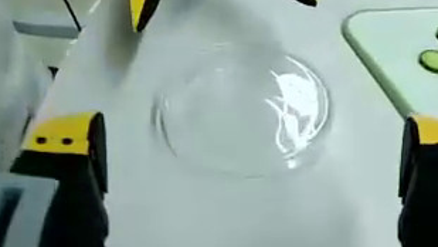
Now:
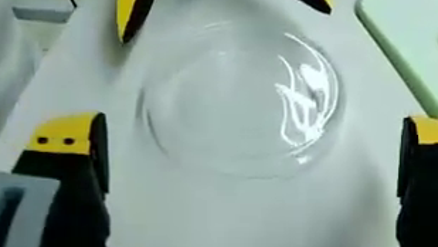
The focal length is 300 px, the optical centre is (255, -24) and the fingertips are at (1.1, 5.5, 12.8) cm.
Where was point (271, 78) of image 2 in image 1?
[265, 92]
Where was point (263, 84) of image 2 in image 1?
[259, 98]
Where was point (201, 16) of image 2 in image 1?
[198, 26]
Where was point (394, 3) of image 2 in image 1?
[379, 24]
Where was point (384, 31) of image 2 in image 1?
[368, 50]
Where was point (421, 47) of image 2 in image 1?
[402, 65]
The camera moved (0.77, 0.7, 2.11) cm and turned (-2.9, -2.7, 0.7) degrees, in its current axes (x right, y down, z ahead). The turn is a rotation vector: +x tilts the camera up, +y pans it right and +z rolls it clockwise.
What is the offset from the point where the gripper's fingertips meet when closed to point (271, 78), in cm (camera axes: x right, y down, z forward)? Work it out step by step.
Same point in image 1: (265, 92)
Lens distortion: small
Without the rotation = (265, 92) rotated by (2.9, 2.7, -0.7) degrees = (280, 75)
Parallax in x = 280 - 271 = 9 px, too small to triangulate
Depth by eye: about 17.4 cm
Right of the camera: about 1.0 cm
Down from the camera: about 6.2 cm
From the fingertips = (right, down, depth) - fingertips = (1.0, 6.2, 17.4) - (1.1, 5.5, 12.8) = (-0.1, 0.7, 4.6) cm
Between the fingers? no
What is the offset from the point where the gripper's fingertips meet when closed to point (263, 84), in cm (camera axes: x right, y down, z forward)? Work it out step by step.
Same point in image 1: (259, 98)
Lens distortion: small
Without the rotation = (259, 98) rotated by (2.9, 2.7, -0.7) degrees = (274, 81)
Parallax in x = 274 - 263 = 11 px
Pixels from centre = 274 - 255 = 19 px
Depth = (focal length * move right - pixels from centre * move ahead) / parallax = (300 * 0.77 - 19 * 2.11) / 11 = (231 - 40.09) / 11 = 190.91 / 11 = 17.4 cm
Right of the camera: about 0.5 cm
Down from the camera: about 6.6 cm
From the fingertips = (right, down, depth) - fingertips = (0.5, 6.6, 17.4) - (1.1, 5.5, 12.8) = (-0.6, 1.1, 4.6) cm
Between the fingers? no
